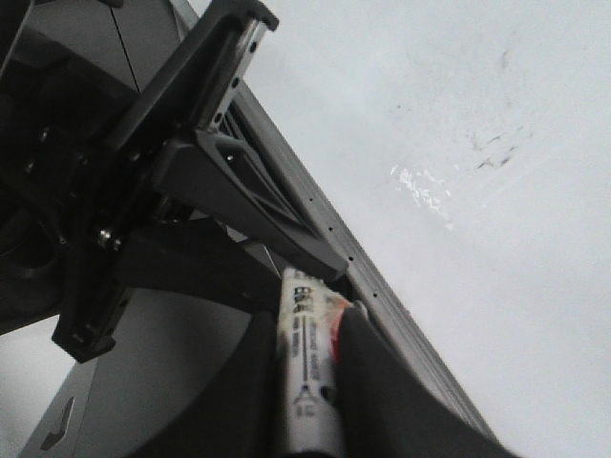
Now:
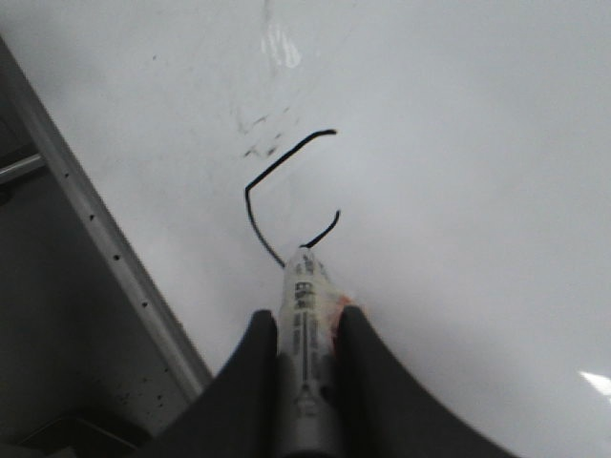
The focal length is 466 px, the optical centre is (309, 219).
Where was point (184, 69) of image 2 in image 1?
[425, 111]
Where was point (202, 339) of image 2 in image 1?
[430, 323]
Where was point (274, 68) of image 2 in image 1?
[509, 99]
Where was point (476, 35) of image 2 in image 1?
out of view
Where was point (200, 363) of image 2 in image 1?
[426, 344]
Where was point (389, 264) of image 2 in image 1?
out of view
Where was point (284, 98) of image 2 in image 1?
[519, 120]
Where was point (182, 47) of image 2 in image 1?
[424, 96]
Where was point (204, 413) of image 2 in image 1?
on the gripper
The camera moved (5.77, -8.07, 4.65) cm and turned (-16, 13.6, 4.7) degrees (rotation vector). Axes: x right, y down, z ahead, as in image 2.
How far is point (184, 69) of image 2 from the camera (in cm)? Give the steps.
Same point in image 1: (425, 111)
Lens distortion: small
With the camera's turn undone = (425, 111) rotated by (16, -13.6, -4.7) degrees = (302, -40)
Disparity in x = 302 - 184 = 118 px
Pixels from centre = 302 - 309 = -7 px
Depth = (focal length × move right - pixels from centre × move ahead) / disparity = (466 × 5.77 - (-7) × 4.65) / 118 = (2688.82 - (-32.55)) / 118 = 2721.37 / 118 = 23.1 cm
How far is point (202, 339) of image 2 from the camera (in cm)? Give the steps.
Same point in image 1: (430, 323)
Lens distortion: small
With the camera's turn undone = (430, 323) rotated by (16, -13.6, -4.7) degrees = (317, 184)
Disparity in y = 184 - 339 = -155 px
Pixels from centre = 184 - 219 = -35 px
Depth = (focal length × move down - pixels from centre × move ahead) / disparity = (466 × (-8.07) - (-35) × 4.65) / (-155) = (-3760.62 - (-162.75)) / (-155) = -3597.87 / (-155) = 23.2 cm
